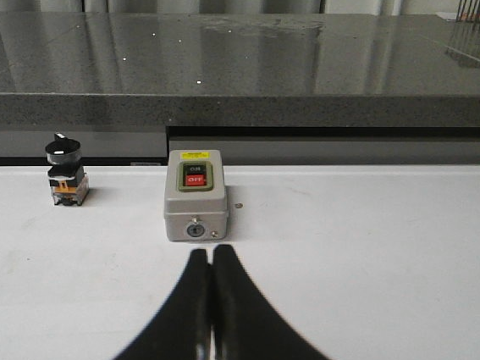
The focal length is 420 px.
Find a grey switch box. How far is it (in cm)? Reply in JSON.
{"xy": [195, 199], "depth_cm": 37.4}
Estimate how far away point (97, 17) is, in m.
0.961
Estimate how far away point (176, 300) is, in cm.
8.4
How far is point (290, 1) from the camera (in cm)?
109.6
